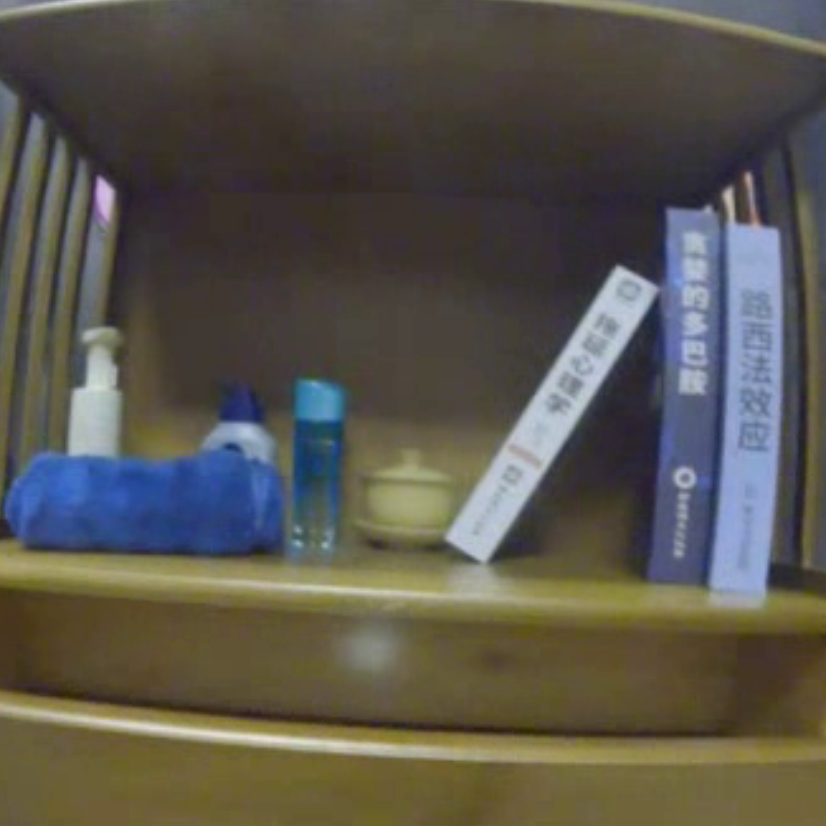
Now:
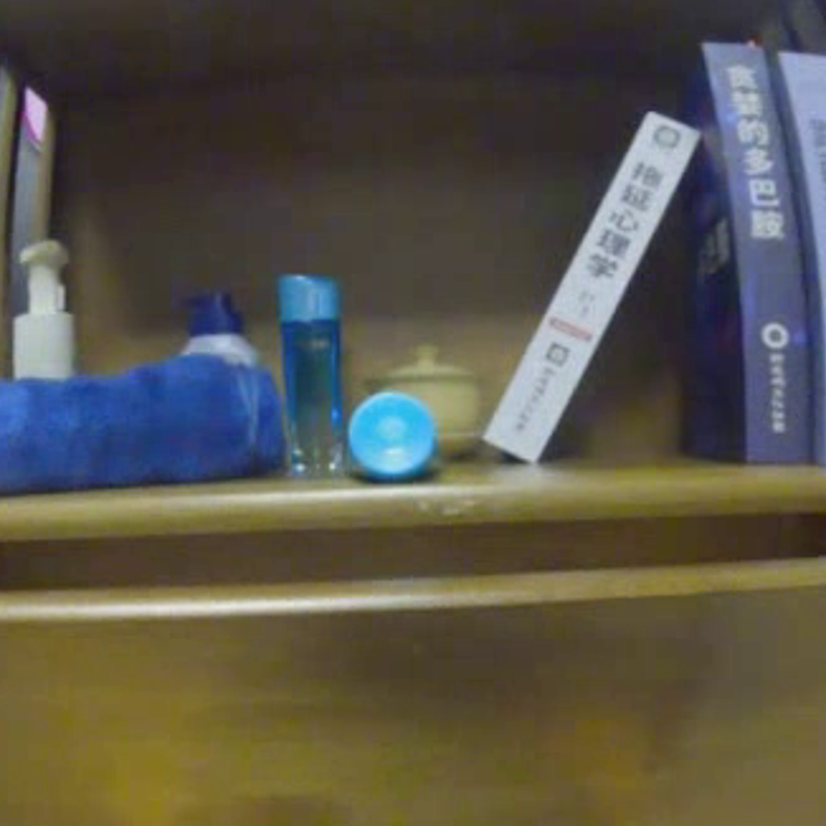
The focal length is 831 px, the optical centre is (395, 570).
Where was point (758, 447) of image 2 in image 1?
[659, 569]
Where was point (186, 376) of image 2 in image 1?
[212, 470]
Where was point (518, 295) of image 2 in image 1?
[497, 408]
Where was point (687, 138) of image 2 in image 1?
[646, 292]
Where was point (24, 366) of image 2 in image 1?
[79, 433]
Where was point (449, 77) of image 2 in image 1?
[466, 201]
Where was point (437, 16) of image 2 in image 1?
[458, 153]
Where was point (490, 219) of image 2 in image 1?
[483, 335]
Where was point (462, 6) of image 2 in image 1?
[480, 147]
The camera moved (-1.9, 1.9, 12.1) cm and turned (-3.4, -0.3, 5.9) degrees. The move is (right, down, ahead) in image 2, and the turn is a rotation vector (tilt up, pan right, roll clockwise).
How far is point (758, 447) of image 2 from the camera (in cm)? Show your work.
Match in image 1: (659, 569)
Lens distortion: too large to triangulate
Estimated depth ≈ 39.8 cm
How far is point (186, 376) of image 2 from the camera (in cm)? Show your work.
Match in image 1: (212, 470)
Lens distortion: too large to triangulate
Estimated depth ≈ 40.0 cm
